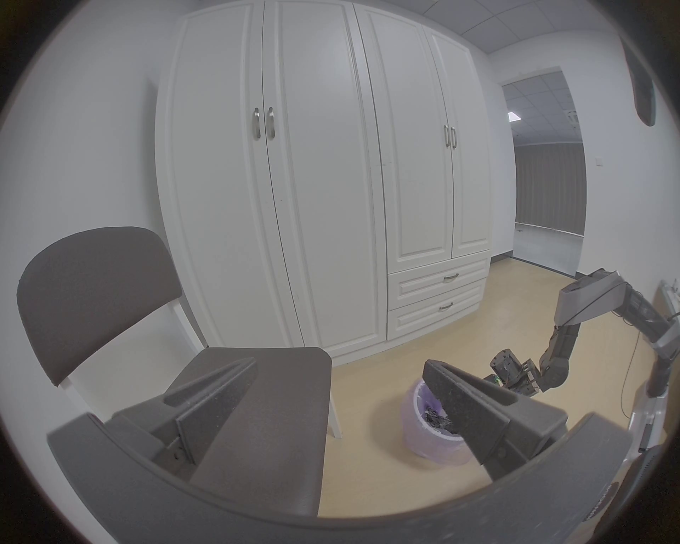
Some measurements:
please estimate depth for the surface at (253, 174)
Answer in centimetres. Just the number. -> 50.9
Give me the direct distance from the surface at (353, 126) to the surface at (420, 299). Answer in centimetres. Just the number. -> 81.7
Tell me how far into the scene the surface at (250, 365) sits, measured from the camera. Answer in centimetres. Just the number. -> 8.4
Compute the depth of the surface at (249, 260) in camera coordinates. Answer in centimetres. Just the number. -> 58.9
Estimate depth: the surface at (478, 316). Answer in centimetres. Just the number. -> 105.6
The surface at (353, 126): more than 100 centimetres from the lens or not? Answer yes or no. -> no
